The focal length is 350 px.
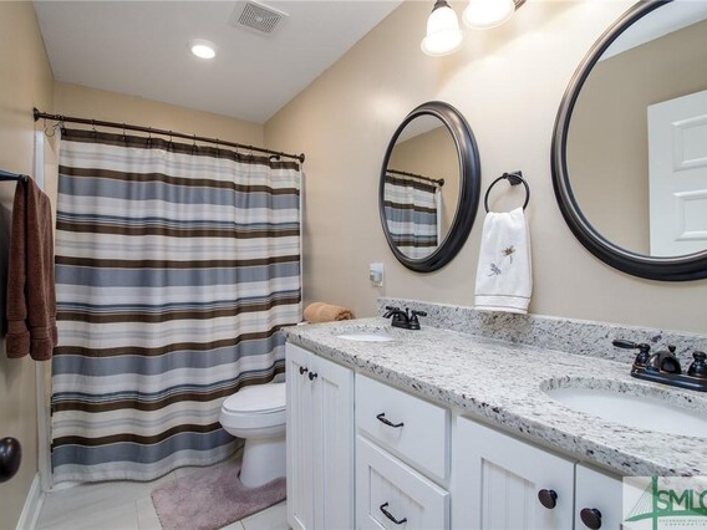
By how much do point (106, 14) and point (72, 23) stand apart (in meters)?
0.24

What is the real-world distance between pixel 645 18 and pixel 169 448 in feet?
9.08

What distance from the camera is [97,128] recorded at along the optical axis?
102 inches

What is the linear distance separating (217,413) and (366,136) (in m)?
1.88

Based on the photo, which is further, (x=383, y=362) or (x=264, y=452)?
(x=264, y=452)

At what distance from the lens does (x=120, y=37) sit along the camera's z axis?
2.01 m

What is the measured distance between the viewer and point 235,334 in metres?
2.21

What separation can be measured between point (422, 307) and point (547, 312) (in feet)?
1.81

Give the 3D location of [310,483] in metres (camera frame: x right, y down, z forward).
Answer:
(-0.17, 0.84, 1.36)

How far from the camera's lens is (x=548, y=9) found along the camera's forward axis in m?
1.19

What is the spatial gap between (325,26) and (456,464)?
2124 mm

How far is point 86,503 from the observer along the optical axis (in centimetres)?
175

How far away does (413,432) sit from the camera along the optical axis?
894 mm

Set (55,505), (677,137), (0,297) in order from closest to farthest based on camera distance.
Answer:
(677,137) → (0,297) → (55,505)

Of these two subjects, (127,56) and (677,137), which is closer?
(677,137)

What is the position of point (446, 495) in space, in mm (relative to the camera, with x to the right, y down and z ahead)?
(216, 538, 818)

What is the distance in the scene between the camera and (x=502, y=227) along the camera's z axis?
125 cm

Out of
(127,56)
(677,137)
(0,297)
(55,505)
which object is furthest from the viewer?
(127,56)

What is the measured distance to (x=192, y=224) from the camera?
6.90 ft

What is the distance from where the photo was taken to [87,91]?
8.30 feet

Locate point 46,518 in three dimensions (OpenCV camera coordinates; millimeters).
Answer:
(-1445, 1194, 1650)

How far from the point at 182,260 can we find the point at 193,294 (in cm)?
21

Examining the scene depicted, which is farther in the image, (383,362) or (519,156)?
(519,156)
